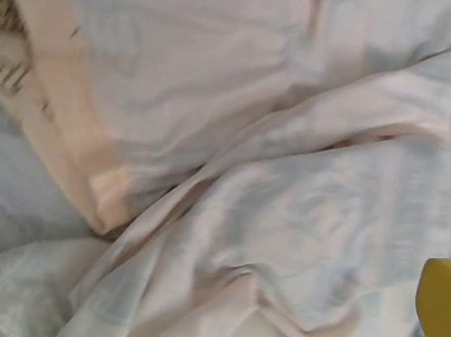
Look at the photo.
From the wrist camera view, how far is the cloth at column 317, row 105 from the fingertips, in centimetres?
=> Around 17 centimeters
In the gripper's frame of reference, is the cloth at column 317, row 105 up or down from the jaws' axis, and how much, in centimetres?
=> 3 centimeters down
